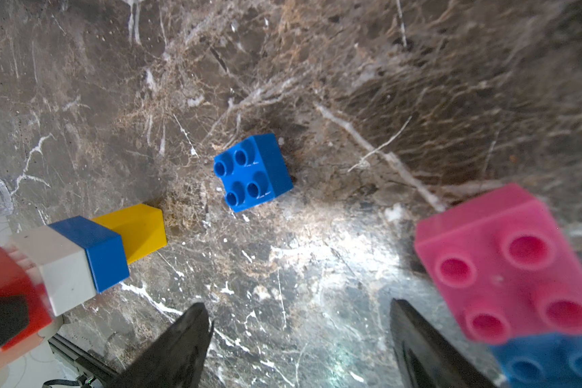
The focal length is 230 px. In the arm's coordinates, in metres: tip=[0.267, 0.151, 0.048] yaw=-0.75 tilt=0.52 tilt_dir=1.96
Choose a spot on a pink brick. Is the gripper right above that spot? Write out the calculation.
Pink brick: pixel (509, 263)
Where the gripper would land: (333, 262)
Error right in the image ~ 0.062 m
Error up in the image ~ 0.040 m
Image right, in the arm's axes = (cos(yaw), sin(yaw)) = (cos(-0.75), sin(-0.75)) = (0.732, -0.682)
Image up, in the arm's axes = (-sin(yaw), cos(yaw)) = (0.682, 0.732)
Move = error right * image right + error up * image up = 0.062 * (0.732, -0.682) + 0.040 * (0.682, 0.732) = (0.073, -0.013) m
New position = tip + move = (0.267, 0.151) + (0.073, -0.013) = (0.340, 0.138) m
Length of the move = sqrt(0.073**2 + (-0.013)**2) = 0.074 m
Lined up (within 0.02 m)? 0.074 >= 0.02, so no
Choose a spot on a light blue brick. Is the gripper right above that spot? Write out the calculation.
Light blue brick: pixel (555, 358)
Where the gripper would land: (333, 262)
Error right in the image ~ 0.084 m
Error up in the image ~ 0.003 m
Image right, in the arm's axes = (cos(yaw), sin(yaw)) = (cos(-0.75), sin(-0.75)) = (0.732, -0.682)
Image up, in the arm's axes = (-sin(yaw), cos(yaw)) = (0.682, 0.732)
Move = error right * image right + error up * image up = 0.084 * (0.732, -0.682) + 0.003 * (0.682, 0.732) = (0.064, -0.055) m
New position = tip + move = (0.267, 0.151) + (0.064, -0.055) = (0.331, 0.096) m
Length of the move = sqrt(0.064**2 + (-0.055)**2) = 0.084 m
Lined up (within 0.02 m)? 0.084 >= 0.02, so no
